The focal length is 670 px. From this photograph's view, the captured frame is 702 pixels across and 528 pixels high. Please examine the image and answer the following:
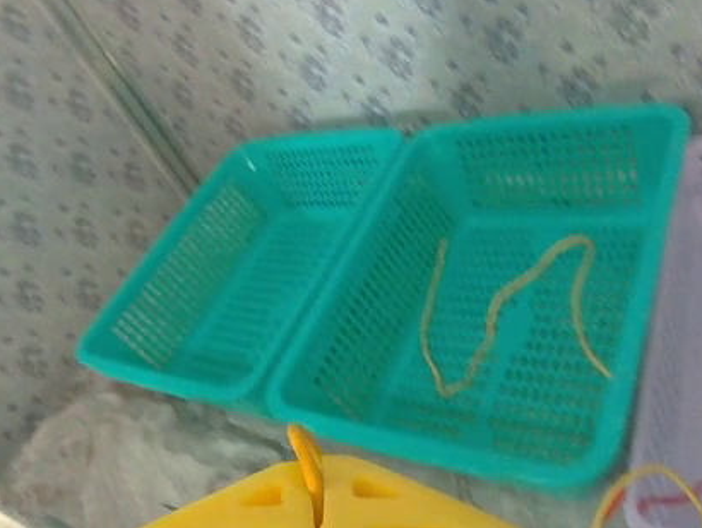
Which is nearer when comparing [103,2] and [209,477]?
[209,477]

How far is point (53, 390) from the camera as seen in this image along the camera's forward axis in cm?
87.5

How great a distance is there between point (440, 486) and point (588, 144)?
0.326 metres

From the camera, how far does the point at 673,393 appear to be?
482 mm

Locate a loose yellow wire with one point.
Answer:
(538,268)

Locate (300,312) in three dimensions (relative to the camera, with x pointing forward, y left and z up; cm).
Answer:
(57.7, 4.4, -4.2)

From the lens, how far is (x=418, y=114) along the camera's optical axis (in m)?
0.752

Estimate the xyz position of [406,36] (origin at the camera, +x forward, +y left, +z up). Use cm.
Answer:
(68.0, -5.6, 23.2)

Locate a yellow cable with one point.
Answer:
(305, 451)

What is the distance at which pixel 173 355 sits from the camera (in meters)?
0.759

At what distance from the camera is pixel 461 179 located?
2.295 ft

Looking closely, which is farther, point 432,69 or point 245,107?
point 245,107

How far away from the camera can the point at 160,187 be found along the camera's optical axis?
1001 mm

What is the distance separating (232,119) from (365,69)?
0.241 metres

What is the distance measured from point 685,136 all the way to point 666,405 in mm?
213

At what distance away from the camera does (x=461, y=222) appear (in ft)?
2.351

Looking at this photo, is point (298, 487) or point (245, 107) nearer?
point (298, 487)

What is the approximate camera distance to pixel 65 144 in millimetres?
869

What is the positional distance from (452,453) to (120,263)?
67.1 centimetres
